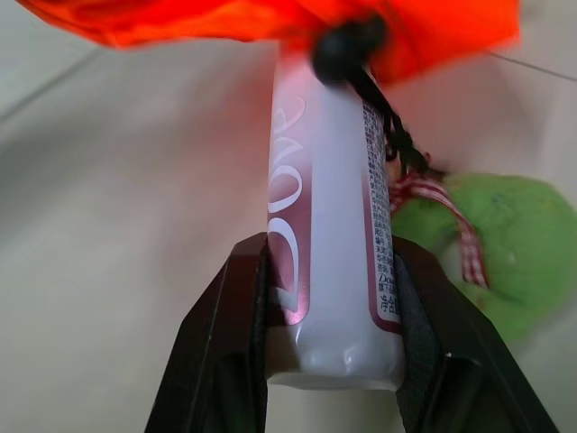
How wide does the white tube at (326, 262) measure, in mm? 29 millimeters
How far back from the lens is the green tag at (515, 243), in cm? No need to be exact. 12 centimeters
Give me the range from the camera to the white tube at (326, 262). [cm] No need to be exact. 7 centimeters
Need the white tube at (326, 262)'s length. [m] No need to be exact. 0.07 meters
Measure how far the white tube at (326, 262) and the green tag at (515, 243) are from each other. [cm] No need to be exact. 8 centimeters
